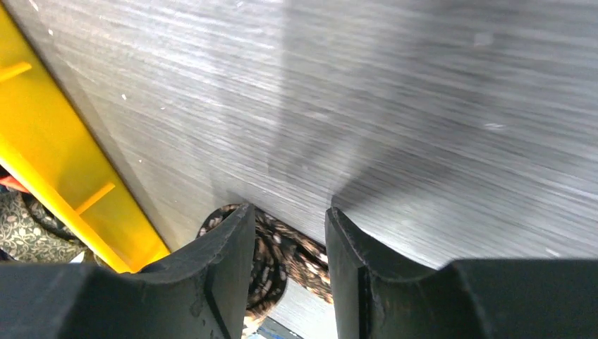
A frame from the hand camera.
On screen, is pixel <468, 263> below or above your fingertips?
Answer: below
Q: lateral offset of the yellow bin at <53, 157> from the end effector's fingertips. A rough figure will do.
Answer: 19 centimeters left
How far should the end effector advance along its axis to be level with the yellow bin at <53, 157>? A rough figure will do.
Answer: 8 centimeters
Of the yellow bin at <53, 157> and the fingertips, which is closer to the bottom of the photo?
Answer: the fingertips
